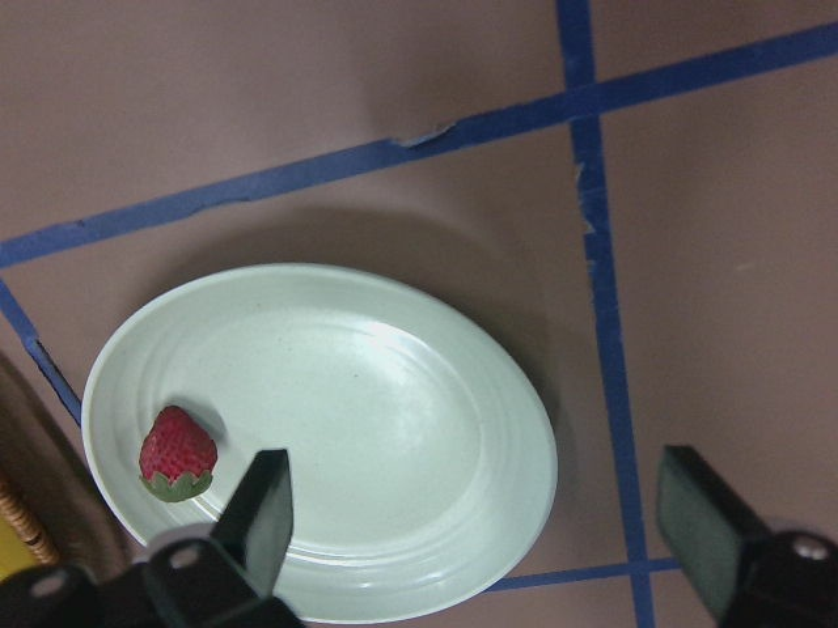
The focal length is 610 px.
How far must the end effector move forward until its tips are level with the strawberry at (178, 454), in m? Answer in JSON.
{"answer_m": 0.09}

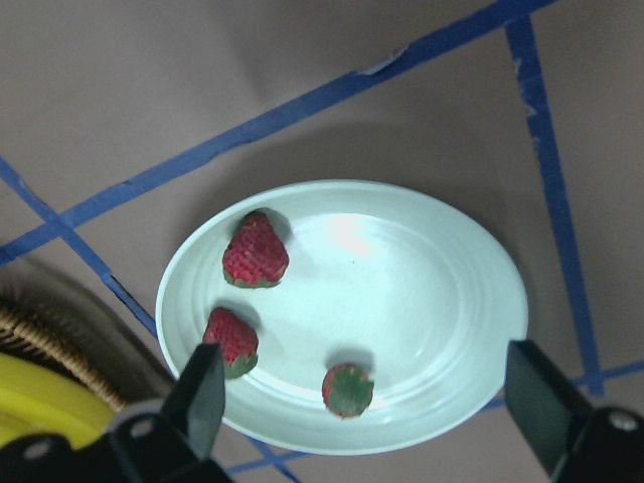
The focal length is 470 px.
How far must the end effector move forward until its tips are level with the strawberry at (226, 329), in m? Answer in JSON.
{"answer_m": 0.09}

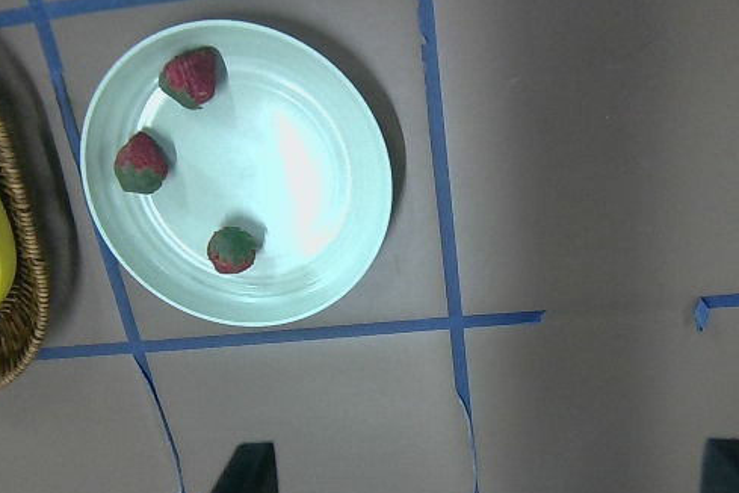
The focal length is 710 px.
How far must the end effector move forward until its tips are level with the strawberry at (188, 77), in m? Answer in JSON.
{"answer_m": 0.28}

